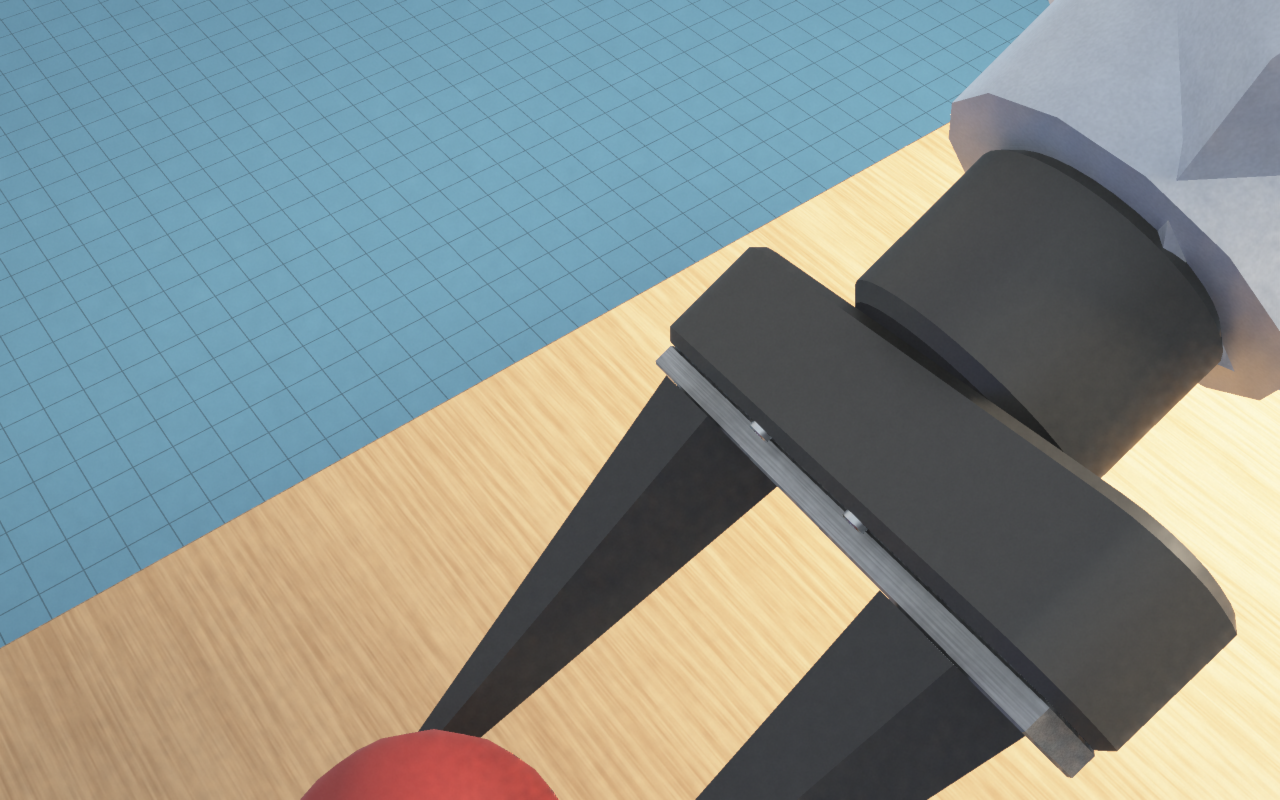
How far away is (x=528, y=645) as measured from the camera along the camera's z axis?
0.844 feet

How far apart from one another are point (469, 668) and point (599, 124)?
134.6cm

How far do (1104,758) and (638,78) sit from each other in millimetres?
1352

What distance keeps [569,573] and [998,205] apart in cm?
11.5

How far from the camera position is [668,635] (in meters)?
0.404

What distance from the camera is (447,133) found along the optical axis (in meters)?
1.525

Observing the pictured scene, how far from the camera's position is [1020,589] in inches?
7.02

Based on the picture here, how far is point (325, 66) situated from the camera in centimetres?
161.1

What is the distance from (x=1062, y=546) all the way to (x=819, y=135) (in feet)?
4.641

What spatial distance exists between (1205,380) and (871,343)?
7.4 cm

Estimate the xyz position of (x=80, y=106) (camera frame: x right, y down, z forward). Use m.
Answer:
(-0.727, -0.382, 1.548)

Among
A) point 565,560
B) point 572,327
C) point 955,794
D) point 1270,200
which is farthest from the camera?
point 572,327

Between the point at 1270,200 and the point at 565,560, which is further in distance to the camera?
the point at 565,560

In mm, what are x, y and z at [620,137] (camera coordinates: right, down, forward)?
(-25, -336, 1526)

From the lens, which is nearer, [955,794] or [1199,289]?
[1199,289]

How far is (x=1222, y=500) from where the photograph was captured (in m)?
0.443

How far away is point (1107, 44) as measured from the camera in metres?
0.202

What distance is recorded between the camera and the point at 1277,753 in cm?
38.1

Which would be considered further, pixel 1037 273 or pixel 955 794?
pixel 955 794

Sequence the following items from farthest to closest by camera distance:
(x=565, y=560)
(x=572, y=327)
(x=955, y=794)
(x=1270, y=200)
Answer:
(x=572, y=327)
(x=955, y=794)
(x=565, y=560)
(x=1270, y=200)

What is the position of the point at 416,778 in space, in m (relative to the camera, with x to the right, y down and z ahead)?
(-0.041, 0.070, 0.219)

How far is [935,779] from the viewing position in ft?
0.654

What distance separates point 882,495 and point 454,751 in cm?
9.5
